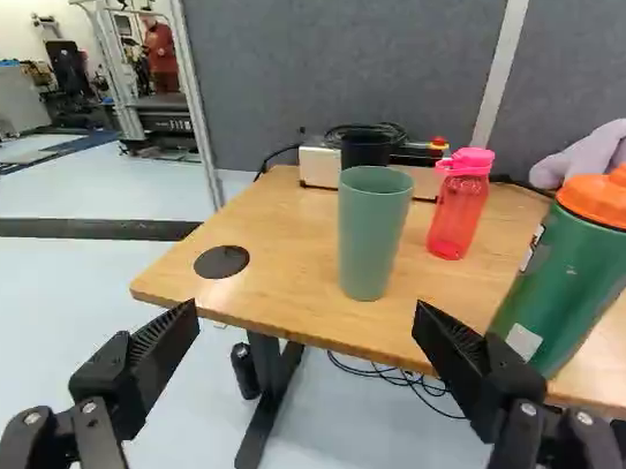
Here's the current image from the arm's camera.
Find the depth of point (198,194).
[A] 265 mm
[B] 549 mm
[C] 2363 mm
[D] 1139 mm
[C]
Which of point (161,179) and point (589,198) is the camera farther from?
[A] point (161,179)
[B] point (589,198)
[A]
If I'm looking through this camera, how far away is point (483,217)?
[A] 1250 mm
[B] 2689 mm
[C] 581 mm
[C]
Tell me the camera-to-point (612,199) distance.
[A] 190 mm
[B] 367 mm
[A]
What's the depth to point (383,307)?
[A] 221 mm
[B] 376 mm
[B]
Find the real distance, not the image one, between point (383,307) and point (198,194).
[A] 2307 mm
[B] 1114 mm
[A]
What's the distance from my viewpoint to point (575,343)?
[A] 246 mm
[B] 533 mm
[A]
